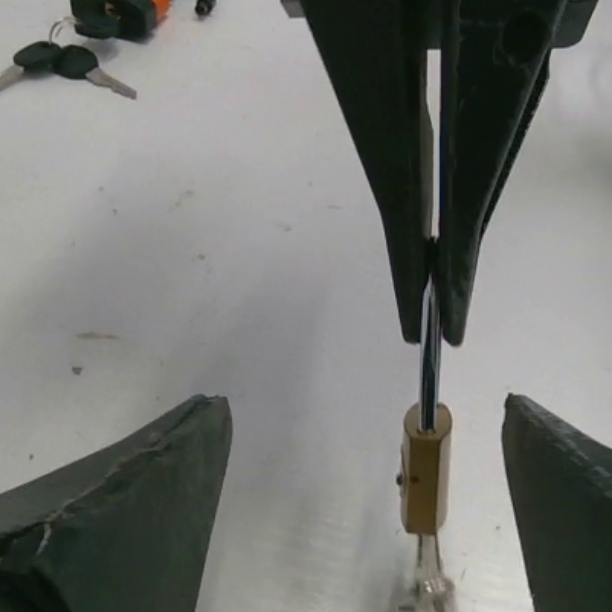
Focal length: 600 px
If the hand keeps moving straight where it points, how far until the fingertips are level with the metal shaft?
1.5 centimeters

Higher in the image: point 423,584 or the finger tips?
the finger tips

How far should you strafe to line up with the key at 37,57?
left 17.6 centimeters

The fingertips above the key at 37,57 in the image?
no

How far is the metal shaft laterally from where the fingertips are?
right 1.7 centimeters

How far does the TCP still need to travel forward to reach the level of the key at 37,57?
23.2 centimeters

